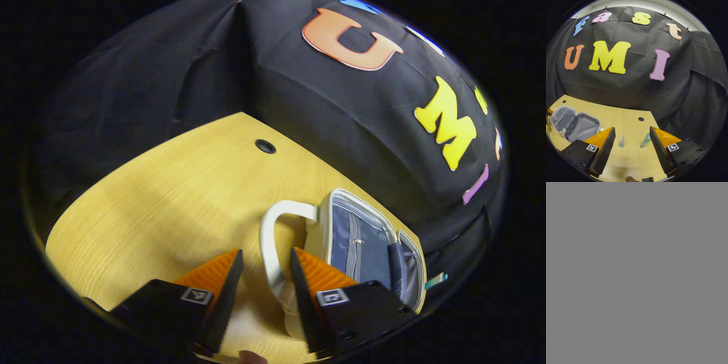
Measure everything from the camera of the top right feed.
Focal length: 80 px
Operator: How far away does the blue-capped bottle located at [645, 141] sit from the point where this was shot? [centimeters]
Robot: 32.7
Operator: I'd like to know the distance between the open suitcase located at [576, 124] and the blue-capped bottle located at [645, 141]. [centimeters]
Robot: 47.6
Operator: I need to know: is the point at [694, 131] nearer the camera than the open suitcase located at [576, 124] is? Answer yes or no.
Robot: No.
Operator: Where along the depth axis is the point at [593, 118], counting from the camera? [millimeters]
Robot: 475
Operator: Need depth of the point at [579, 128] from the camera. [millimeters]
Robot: 373
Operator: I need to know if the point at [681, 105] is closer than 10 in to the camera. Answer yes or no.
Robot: No.
